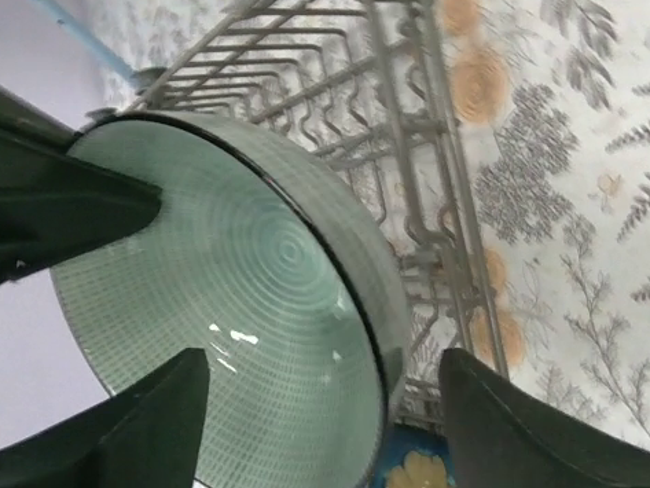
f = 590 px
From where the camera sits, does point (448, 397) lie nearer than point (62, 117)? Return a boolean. True
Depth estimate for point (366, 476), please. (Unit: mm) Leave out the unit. 135
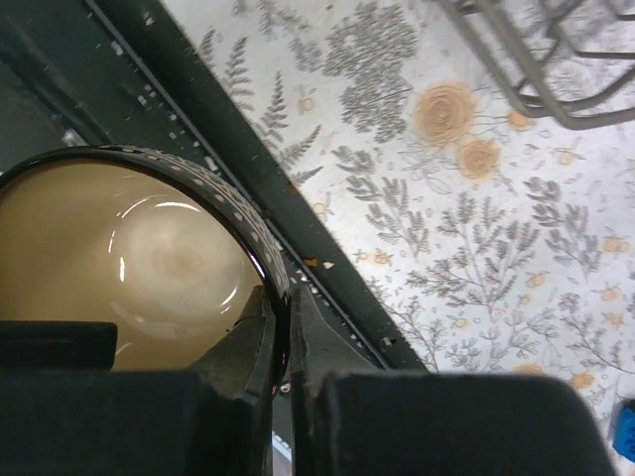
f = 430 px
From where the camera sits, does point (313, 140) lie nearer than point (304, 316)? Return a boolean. False
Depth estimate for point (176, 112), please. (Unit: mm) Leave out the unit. 275
